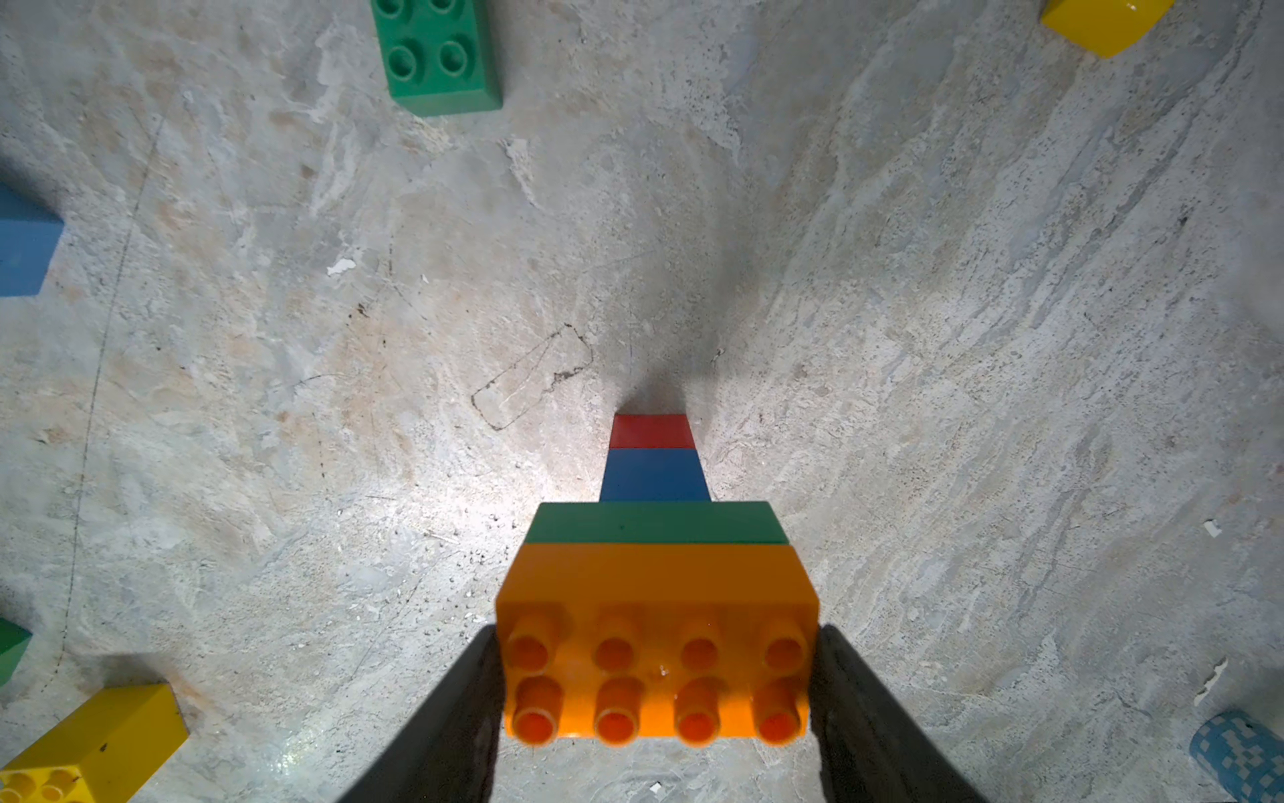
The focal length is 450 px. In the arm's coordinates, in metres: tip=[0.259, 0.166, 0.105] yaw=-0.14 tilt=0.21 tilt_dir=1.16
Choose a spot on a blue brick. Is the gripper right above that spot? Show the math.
Blue brick: at (649, 475)
Going straight down, the gripper lands at: (656, 654)
Offset right in the picture ≈ 0.001 m
Offset up in the picture ≈ 0.013 m
Picture right, in the arm's axes = (cos(yaw), sin(yaw)) = (cos(-0.14), sin(-0.14)) = (0.990, -0.140)
Picture up, in the arm's axes = (-sin(yaw), cos(yaw)) = (0.140, 0.990)
Move = offset right * picture right + offset up * picture up = 0.001 * (0.990, -0.140) + 0.013 * (0.140, 0.990) = (0.003, 0.013) m
New position = tip + move = (0.259, 0.166) + (0.003, 0.013) = (0.262, 0.179) m
Distance to move = sqrt(0.003^2 + 0.013^2) = 0.013 m
Lined up (within 0.02 m)? 0.013 < 0.02, so yes
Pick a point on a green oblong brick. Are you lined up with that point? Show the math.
Green oblong brick: at (568, 522)
Going straight down, the gripper lands at: (656, 654)
Offset right in the picture ≈ -0.020 m
Offset up in the picture ≈ 0.018 m
Picture right, in the arm's axes = (cos(yaw), sin(yaw)) = (cos(-0.14), sin(-0.14)) = (0.990, -0.140)
Picture up, in the arm's axes = (-sin(yaw), cos(yaw)) = (0.140, 0.990)
Move = offset right * picture right + offset up * picture up = -0.020 * (0.990, -0.140) + 0.018 * (0.140, 0.990) = (-0.017, 0.021) m
New position = tip + move = (0.259, 0.166) + (-0.017, 0.021) = (0.242, 0.187) m
Distance to move = sqrt((-0.017)^2 + 0.021^2) = 0.027 m
Lined up (within 0.02 m)? 0.027 >= 0.02, so no
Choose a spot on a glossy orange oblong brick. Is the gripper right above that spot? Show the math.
Glossy orange oblong brick: at (662, 640)
Going straight down, the gripper lands at: (656, 654)
Offset right in the picture ≈ 0.001 m
Offset up in the picture ≈ 0.008 m
Picture right, in the arm's axes = (cos(yaw), sin(yaw)) = (cos(-0.14), sin(-0.14)) = (0.990, -0.140)
Picture up, in the arm's axes = (-sin(yaw), cos(yaw)) = (0.140, 0.990)
Move = offset right * picture right + offset up * picture up = 0.001 * (0.990, -0.140) + 0.008 * (0.140, 0.990) = (0.002, 0.008) m
New position = tip + move = (0.259, 0.166) + (0.002, 0.008) = (0.261, 0.174) m
Distance to move = sqrt(0.002^2 + 0.008^2) = 0.008 m
Lined up (within 0.02 m)? 0.008 < 0.02, so yes
